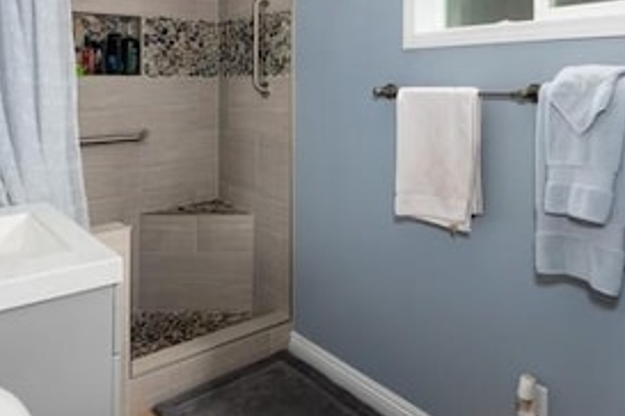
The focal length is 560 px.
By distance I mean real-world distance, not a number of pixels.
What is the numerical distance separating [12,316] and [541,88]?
1.25 m

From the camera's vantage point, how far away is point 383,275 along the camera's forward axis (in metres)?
2.11

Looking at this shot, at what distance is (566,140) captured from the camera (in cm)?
128

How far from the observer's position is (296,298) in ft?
8.68

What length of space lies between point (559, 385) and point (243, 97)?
199 cm

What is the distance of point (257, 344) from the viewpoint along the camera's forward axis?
265 centimetres

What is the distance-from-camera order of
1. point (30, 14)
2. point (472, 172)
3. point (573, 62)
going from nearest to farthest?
point (573, 62)
point (472, 172)
point (30, 14)

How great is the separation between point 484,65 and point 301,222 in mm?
1218

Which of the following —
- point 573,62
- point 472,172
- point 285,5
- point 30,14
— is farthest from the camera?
point 285,5

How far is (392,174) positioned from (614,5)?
966mm

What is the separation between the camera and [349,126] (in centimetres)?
217

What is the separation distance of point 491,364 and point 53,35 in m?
1.76

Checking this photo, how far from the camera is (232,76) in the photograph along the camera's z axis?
299 cm

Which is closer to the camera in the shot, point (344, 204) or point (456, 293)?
point (456, 293)

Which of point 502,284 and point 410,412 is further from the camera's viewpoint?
point 410,412

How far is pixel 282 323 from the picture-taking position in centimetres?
269

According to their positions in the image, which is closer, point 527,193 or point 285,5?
point 527,193

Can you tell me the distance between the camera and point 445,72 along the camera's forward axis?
1.70 meters

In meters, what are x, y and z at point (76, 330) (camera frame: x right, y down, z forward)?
(-0.46, 0.23, 1.38)

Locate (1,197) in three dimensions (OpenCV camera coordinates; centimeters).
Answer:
(-92, -6, 201)

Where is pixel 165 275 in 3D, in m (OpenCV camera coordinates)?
(-0.66, 0.29, 3.06)

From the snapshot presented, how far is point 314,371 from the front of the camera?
251 centimetres

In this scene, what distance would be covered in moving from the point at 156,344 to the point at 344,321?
2.91ft
